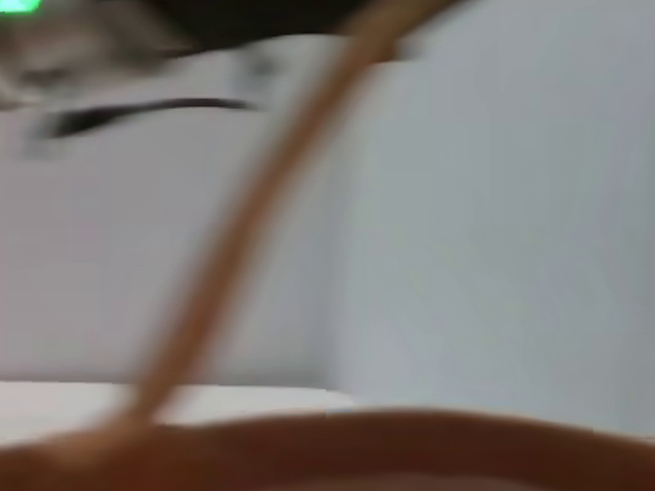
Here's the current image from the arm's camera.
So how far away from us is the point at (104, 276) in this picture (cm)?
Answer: The point at (104, 276) appears at a camera distance of 85.8cm.
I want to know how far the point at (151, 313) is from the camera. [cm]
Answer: The point at (151, 313) is at a depth of 86.8cm.
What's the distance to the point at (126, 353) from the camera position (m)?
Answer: In camera coordinates, the point at (126, 353) has a depth of 0.867m.
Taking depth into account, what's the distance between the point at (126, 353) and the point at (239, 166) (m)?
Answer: Going straight from the point at (126, 353) to the point at (239, 166) covers 0.186m.
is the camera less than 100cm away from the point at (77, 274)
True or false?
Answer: True.
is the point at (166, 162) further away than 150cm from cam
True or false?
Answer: False.
